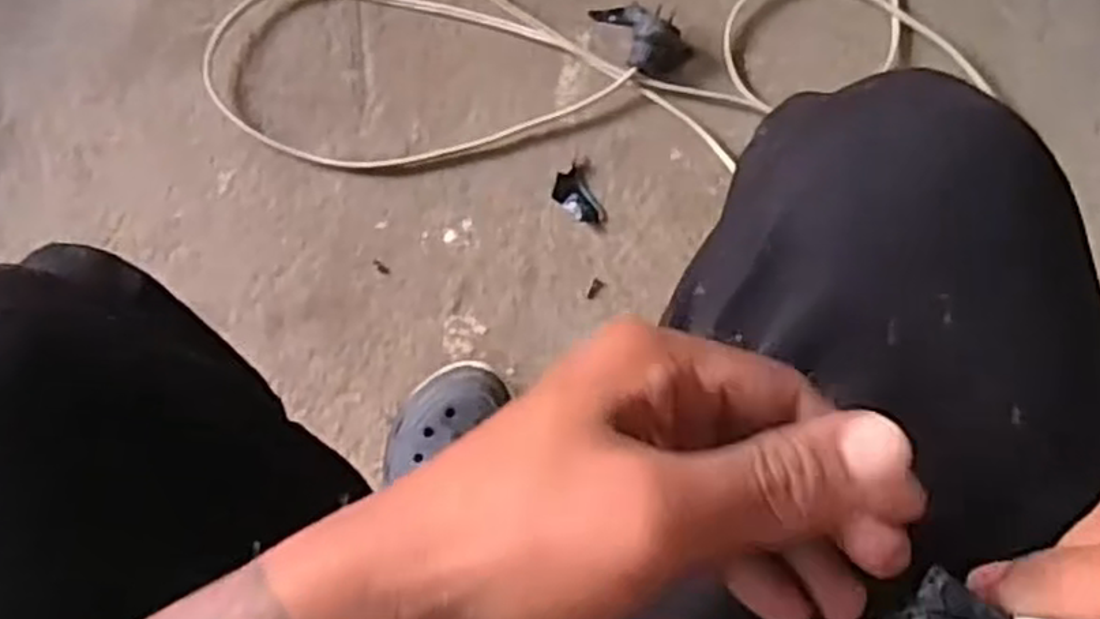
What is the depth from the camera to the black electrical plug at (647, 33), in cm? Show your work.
Edge pixels: (588, 11), (693, 55)
Actual size across the line of sight ≈ 9.0 cm
Size in the image = √((693 − 588)² + (55 − 11)²) = 114 px
Focal length ≈ 940 px
Distance from the camera = focal length × actual size / size in the image = 940 × 9.0 / 114 = 74.2 cm
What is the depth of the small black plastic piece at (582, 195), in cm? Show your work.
Edge pixels: (572, 163), (599, 228)
Actual size across the line of sight ≈ 5.4 cm
Size in the image = √((599 − 572)² + (228 − 163)²) = 70 px
Distance from the camera = focal length × actual size / size in the image = 940 × 5.4 / 70 = 72.5 cm
